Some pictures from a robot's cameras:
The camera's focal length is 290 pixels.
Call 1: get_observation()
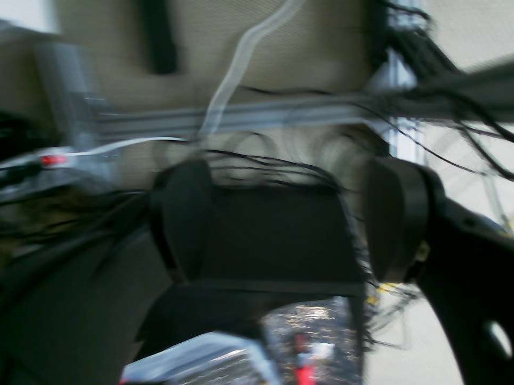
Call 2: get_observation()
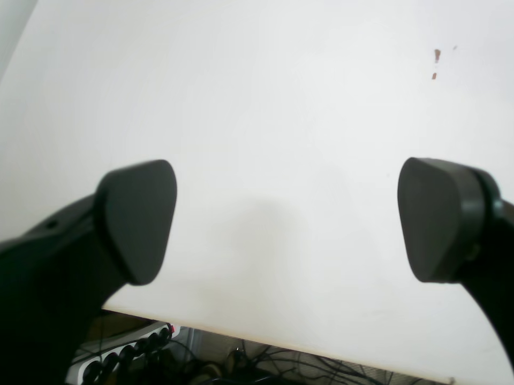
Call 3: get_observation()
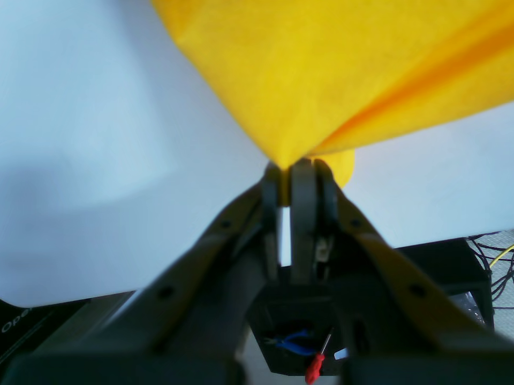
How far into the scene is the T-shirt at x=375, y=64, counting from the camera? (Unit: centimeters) roughly 12.4 centimeters
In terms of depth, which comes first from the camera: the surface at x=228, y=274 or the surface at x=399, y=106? the surface at x=228, y=274
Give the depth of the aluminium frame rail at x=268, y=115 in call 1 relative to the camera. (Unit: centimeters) roughly 76.6 centimeters
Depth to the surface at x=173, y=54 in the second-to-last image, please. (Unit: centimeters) roughly 27.1 centimeters
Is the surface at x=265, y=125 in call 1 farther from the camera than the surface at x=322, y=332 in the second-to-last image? yes
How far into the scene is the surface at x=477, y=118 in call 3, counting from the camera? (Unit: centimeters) roughly 12.8 centimeters
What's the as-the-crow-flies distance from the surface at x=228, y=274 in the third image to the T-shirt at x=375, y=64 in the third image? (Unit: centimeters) roughly 11.0 centimeters
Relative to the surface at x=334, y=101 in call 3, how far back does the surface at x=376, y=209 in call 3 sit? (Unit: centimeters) roughly 3.4 centimeters
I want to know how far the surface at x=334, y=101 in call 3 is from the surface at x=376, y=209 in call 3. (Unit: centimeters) roughly 7.1 centimeters
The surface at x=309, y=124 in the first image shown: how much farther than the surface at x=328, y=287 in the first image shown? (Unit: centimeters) roughly 43.1 centimeters
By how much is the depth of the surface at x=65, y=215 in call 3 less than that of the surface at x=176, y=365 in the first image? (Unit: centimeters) 8.7 centimeters
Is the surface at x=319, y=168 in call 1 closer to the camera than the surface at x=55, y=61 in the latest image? no
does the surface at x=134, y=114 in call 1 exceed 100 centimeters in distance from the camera no
